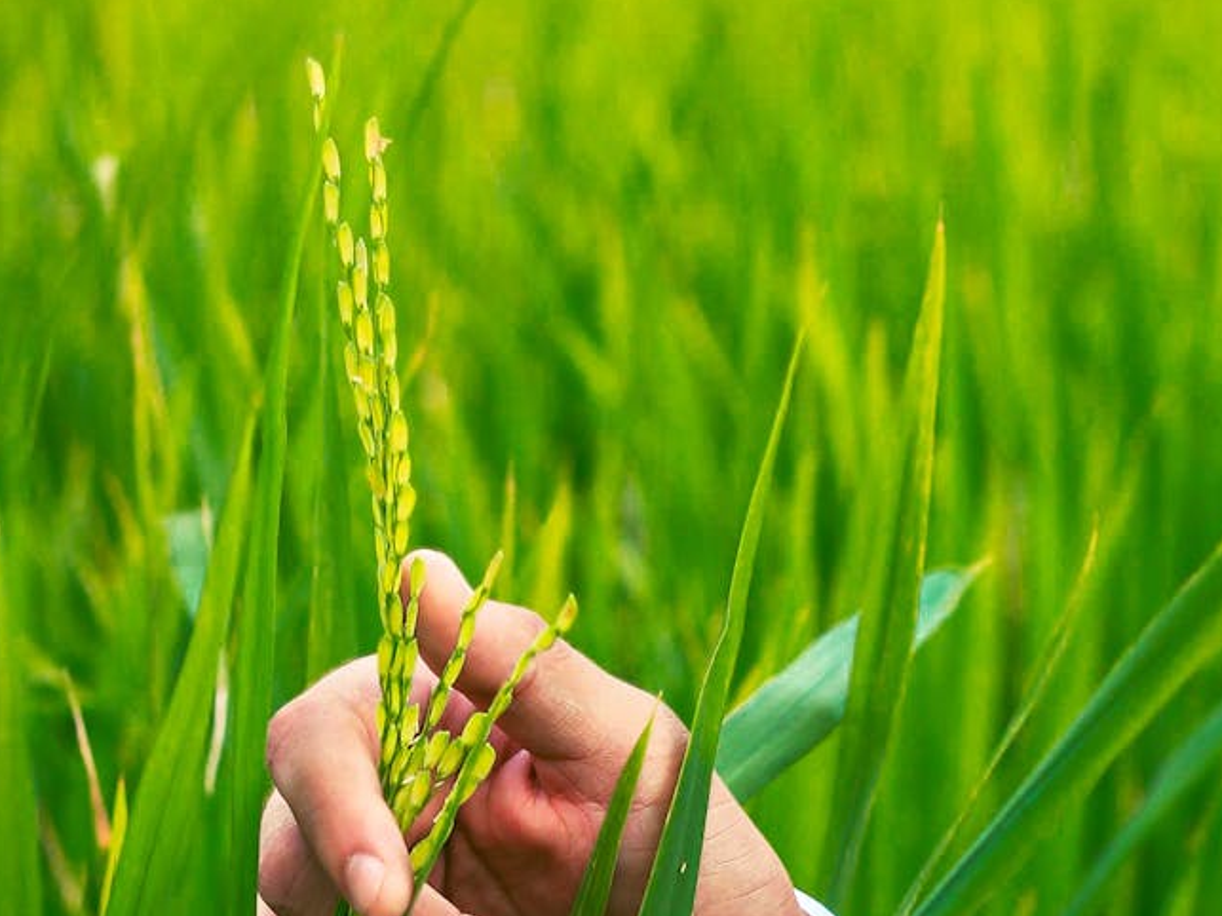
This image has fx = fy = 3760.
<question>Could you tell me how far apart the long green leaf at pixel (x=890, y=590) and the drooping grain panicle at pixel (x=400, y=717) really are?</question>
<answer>They're about 210 millimeters apart.</answer>
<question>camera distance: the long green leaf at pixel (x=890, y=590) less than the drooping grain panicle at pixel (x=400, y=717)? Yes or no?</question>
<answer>no</answer>
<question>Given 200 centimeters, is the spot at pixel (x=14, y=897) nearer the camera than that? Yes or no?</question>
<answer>yes</answer>
